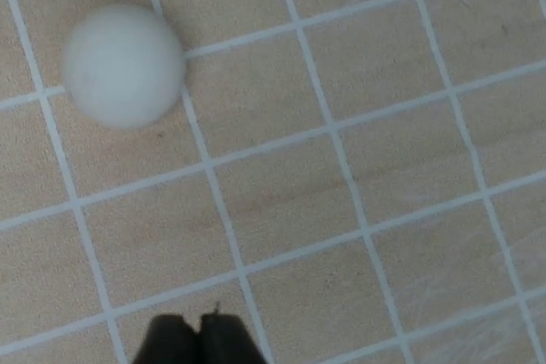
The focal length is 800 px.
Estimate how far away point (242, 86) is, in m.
0.28
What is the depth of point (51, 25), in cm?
27.8
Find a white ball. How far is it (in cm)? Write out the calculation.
Position in the image: (125, 60)
Endpoints: (124, 5), (124, 128)
Size in the image = 128 - 5 = 123 px
Real size ≈ 3.8 cm
Distance = focal length · real size / size in the image = 800 · 3.8 / 123 = 24.7 cm
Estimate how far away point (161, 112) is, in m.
0.26
